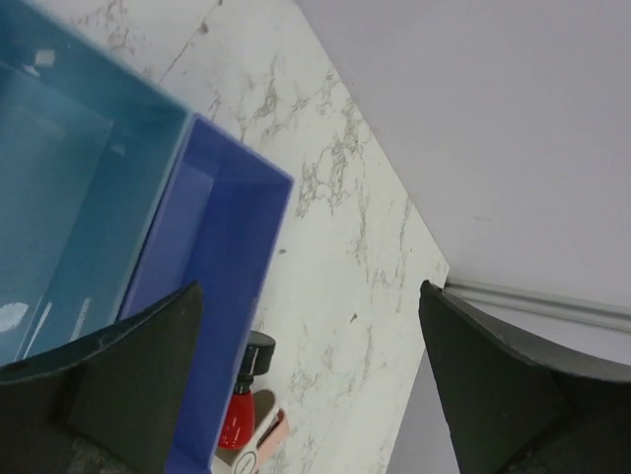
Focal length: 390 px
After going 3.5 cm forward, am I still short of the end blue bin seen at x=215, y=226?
yes

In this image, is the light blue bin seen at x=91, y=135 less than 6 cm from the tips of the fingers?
no

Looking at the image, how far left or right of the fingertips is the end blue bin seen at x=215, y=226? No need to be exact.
left 6 cm

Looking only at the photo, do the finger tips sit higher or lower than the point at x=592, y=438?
higher

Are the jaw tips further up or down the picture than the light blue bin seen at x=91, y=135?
down

